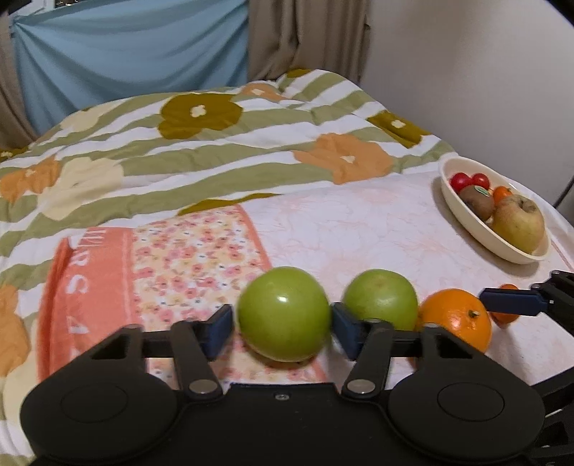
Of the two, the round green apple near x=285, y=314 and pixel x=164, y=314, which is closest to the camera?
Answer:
The round green apple near x=285, y=314.
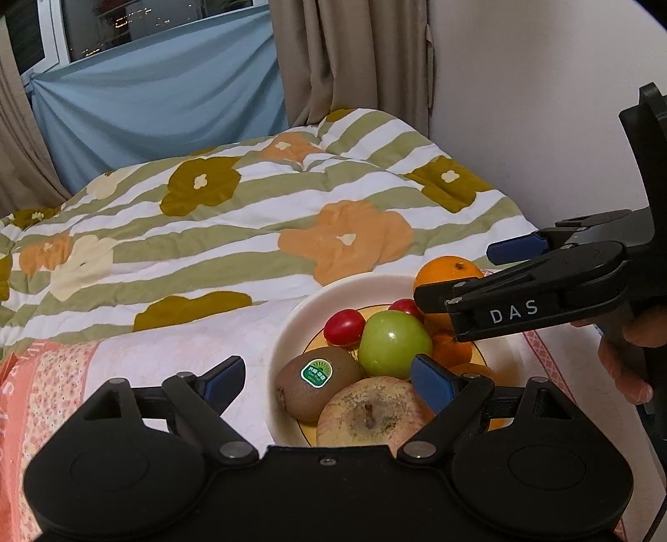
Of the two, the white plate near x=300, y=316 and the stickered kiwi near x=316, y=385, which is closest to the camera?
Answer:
The stickered kiwi.
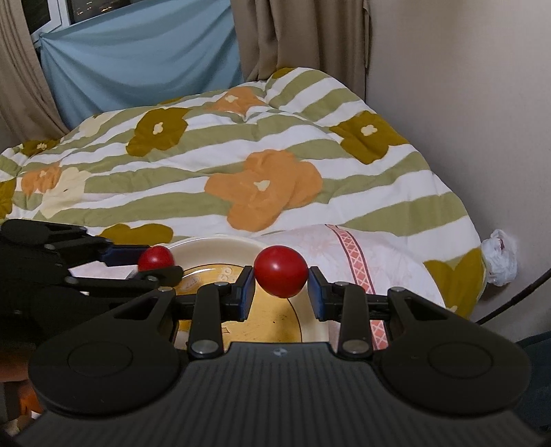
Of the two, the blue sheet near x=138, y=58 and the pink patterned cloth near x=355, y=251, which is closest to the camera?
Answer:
The pink patterned cloth.
